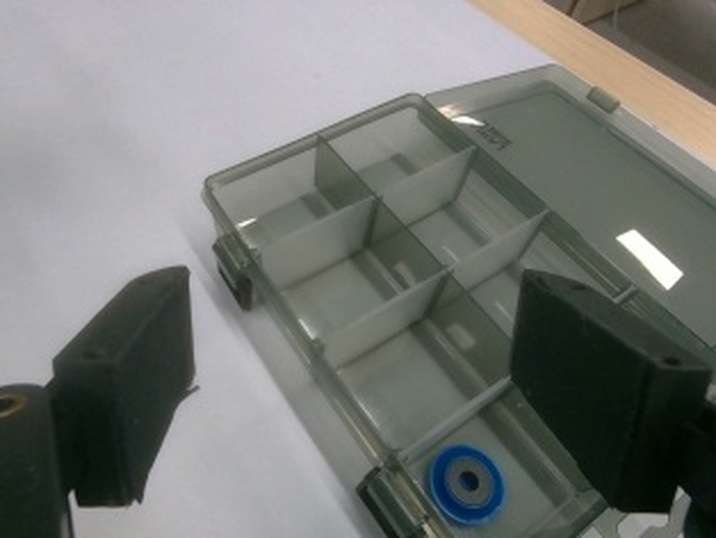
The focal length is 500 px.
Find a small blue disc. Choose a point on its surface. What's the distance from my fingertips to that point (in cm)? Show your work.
Where the fingertips would meet: at (346, 293), depth ≈ 11.2 cm
Small blue disc: at (466, 491), depth ≈ 19.0 cm
Forward = object depth - fingertip depth = 19.0 - 11.2 = 7.8 cm
Right of the fingertips ≈ 5.3 cm
Down from the fingertips ≈ 8.1 cm
Distance = sqrt(forward^2 + right^2 + down^2) = sqrt(7.8^2 + 5.3^2 + 8.1^2) = 12.4 cm
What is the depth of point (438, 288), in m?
0.211
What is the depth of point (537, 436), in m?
0.203
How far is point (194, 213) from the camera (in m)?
0.269
